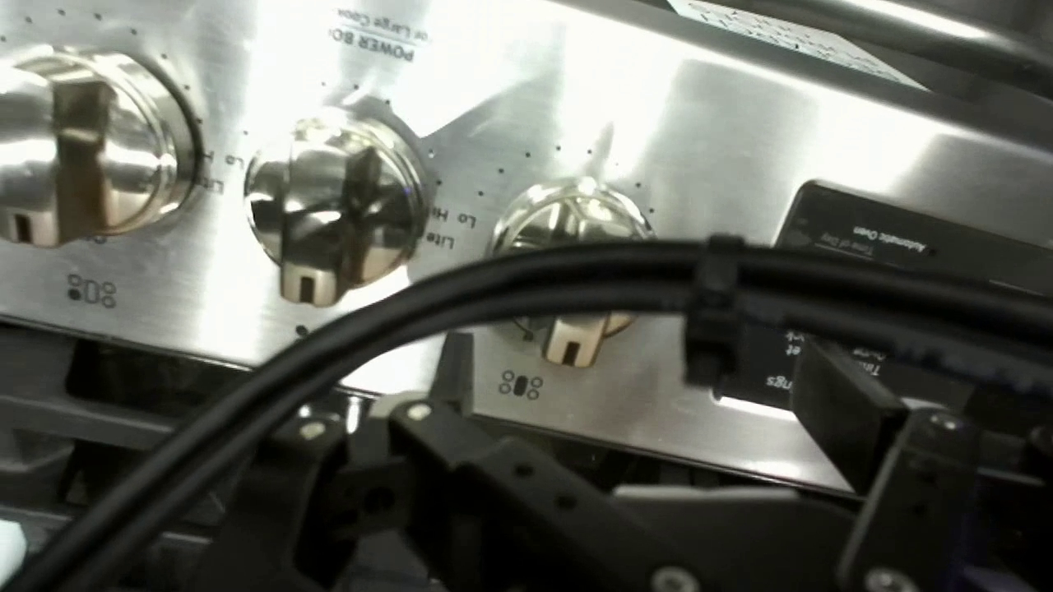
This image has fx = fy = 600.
> Reading across the image the way English is read, which one comes earlier, the dark control display at 846,224 or the shiny round metal knob at 96,138?
the shiny round metal knob
> Suppose the dark control display at 846,224 gets towed away from the shiny round metal knob at 96,138. Which side of the dark control display at 846,224 is at the back, right or left?
left
